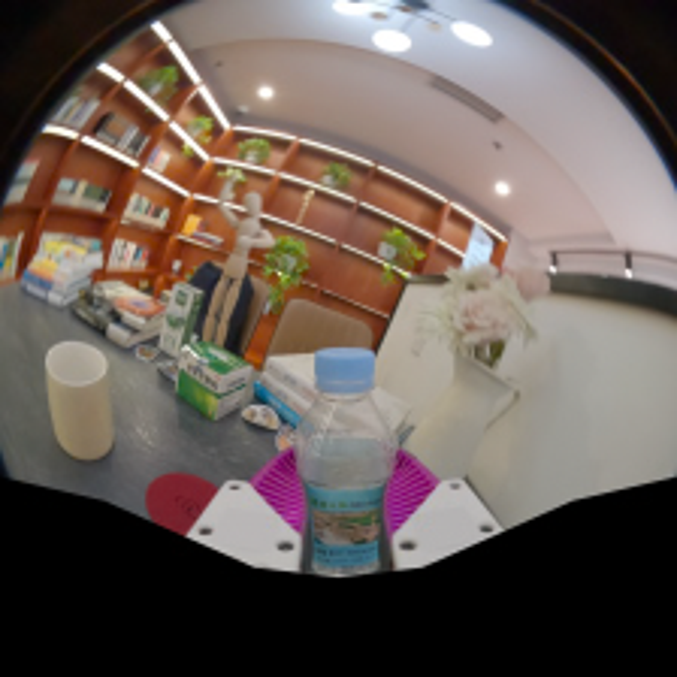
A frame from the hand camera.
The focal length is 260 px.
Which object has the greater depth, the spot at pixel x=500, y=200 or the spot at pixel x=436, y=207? the spot at pixel x=436, y=207
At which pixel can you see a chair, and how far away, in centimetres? x=321, y=327, 105.5 cm
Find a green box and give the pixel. x=213, y=379
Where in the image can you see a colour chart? colour chart not visible
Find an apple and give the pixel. not in this picture
